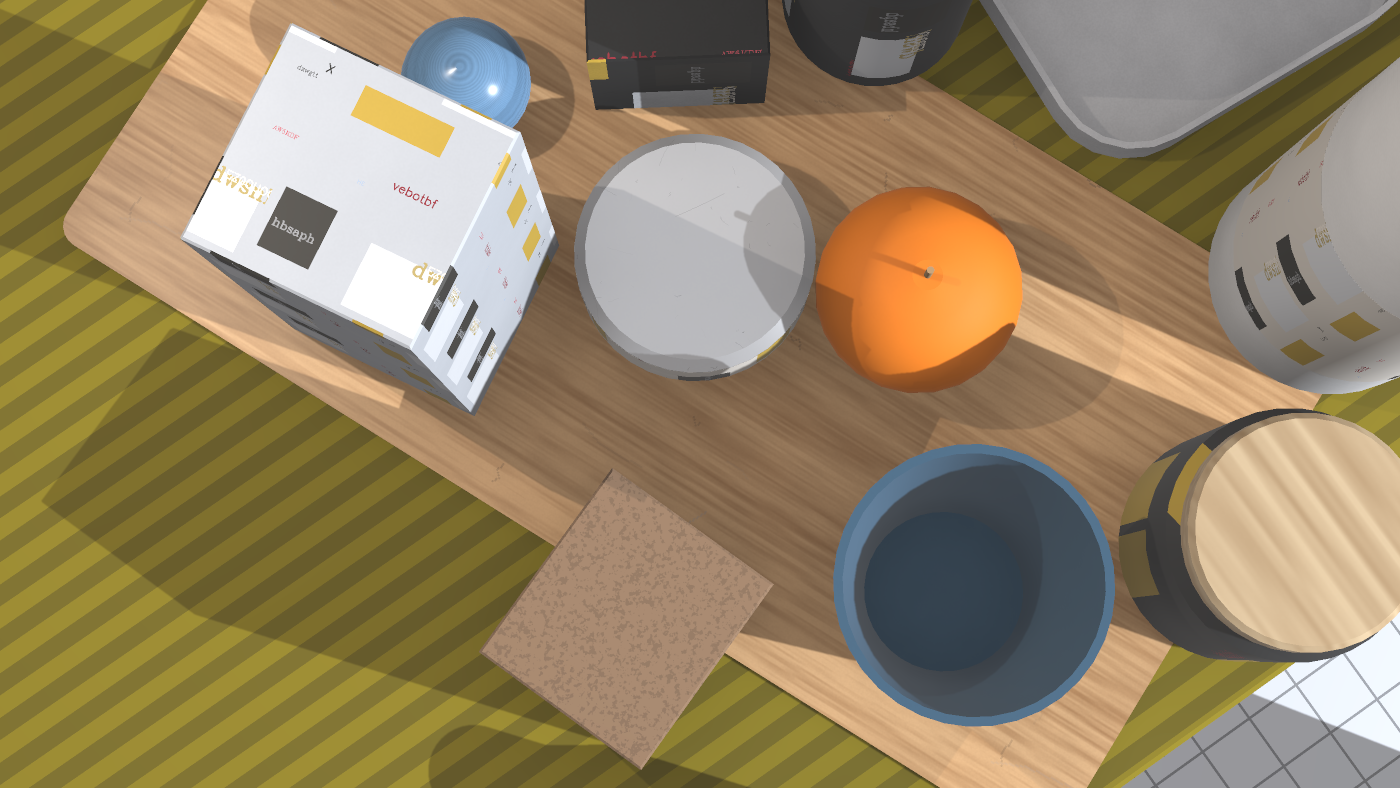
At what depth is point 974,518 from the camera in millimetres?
839

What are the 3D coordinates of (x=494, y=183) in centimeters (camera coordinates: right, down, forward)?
(-5.8, -6.0, 66.4)

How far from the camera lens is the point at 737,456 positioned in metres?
0.85

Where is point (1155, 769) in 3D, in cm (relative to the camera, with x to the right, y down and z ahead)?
(28.8, 23.7, 147.7)

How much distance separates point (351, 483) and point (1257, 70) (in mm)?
365

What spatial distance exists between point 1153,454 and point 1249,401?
1.58 inches

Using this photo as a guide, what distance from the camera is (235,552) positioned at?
844mm

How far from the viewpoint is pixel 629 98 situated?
0.84m

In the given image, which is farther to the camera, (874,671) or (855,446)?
(855,446)

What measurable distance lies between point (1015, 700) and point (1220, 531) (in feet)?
0.28

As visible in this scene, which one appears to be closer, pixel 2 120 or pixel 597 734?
pixel 597 734

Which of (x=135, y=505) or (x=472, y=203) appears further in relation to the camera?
(x=135, y=505)

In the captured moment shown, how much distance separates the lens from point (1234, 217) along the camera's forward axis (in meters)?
0.82

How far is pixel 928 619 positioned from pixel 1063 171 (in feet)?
0.56

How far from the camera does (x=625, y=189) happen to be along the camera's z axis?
821 mm

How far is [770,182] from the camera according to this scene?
82.1cm

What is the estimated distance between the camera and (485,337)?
783 mm
